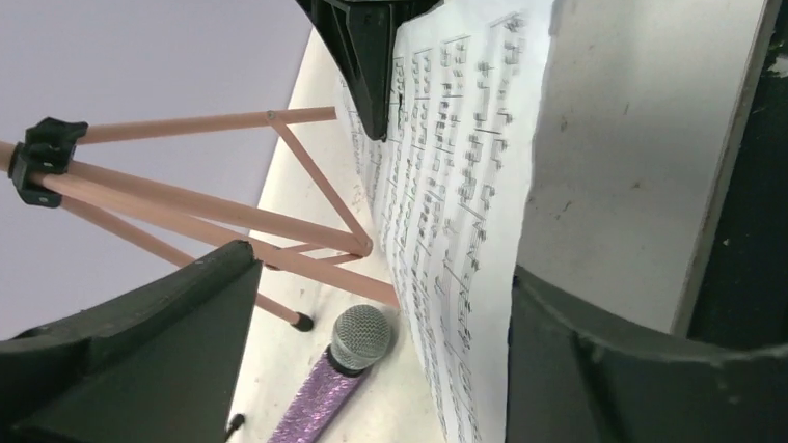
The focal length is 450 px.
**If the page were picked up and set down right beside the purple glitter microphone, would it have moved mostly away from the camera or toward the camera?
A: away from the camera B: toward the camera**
A

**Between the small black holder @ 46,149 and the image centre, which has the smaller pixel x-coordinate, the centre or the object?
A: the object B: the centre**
A

